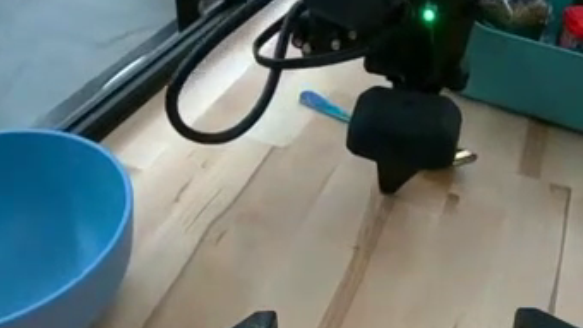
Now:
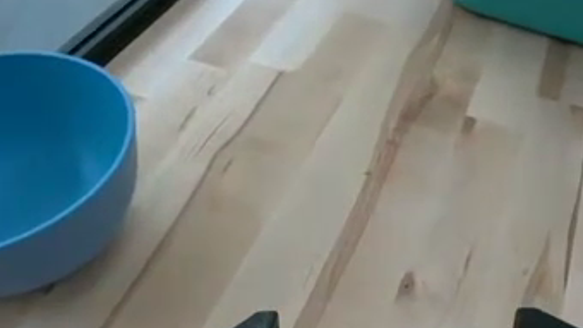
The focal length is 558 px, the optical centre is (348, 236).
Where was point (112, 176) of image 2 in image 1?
[109, 252]
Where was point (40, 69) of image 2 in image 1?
[43, 146]
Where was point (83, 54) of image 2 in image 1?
[83, 128]
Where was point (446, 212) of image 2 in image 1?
[431, 287]
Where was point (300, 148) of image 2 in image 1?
[291, 222]
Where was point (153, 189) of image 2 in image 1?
[146, 261]
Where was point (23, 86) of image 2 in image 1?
[25, 162]
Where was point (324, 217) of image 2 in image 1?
[313, 291]
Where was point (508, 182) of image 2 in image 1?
[490, 258]
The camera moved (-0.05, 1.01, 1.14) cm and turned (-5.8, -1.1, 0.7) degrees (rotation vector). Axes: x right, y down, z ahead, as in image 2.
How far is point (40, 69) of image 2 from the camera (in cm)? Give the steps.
Same point in image 1: (43, 146)
Lens distortion: small
With the camera's turn undone = (43, 146) rotated by (5.8, 1.1, -0.7) degrees = (49, 92)
Disparity in y = 92 - 69 = 23 px
Pixels from centre = 92 - 236 = -144 px
Depth = (focal length * move down - pixels from centre * move ahead) / disparity = (558 * 1.01 - (-144) * 1.14) / 23 = (563.58 - (-164.16)) / 23 = 727.74 / 23 = 31.6 cm
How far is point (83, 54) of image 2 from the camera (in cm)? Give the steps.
Same point in image 1: (83, 128)
Lens distortion: small
With the camera's turn undone = (83, 128) rotated by (5.8, 1.1, -0.7) degrees = (88, 73)
Disparity in y = 73 - 54 = 19 px
Pixels from centre = 73 - 236 = -163 px
Depth = (focal length * move down - pixels from centre * move ahead) / disparity = (558 * 1.01 - (-163) * 1.14) / 19 = (563.58 - (-185.82)) / 19 = 749.4 / 19 = 39.4 cm
